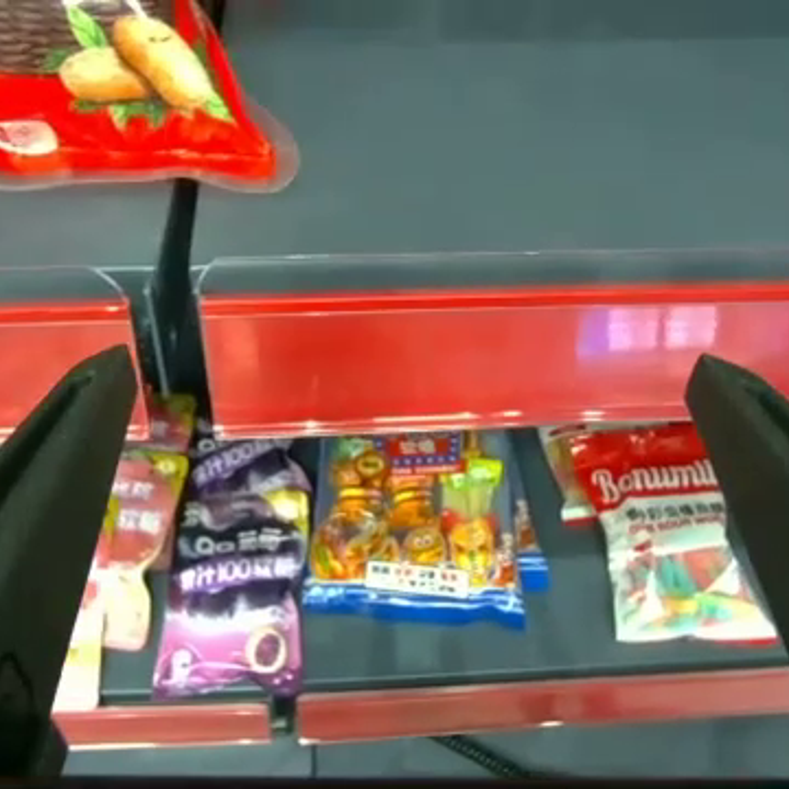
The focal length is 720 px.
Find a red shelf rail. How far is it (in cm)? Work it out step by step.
Pixel: (415, 360)
Opposite edges: (631, 284), (635, 416)
Span in the image = √((635 − 631)² + (416 − 284)²) = 132 px
Physical span ≈ 3.8 cm
Distance from the camera = focal length × physical span / span in the image = 720 × 3.8 / 132 = 20.7 cm
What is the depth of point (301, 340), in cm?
18.7
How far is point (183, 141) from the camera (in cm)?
20.7
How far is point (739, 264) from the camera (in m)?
0.191
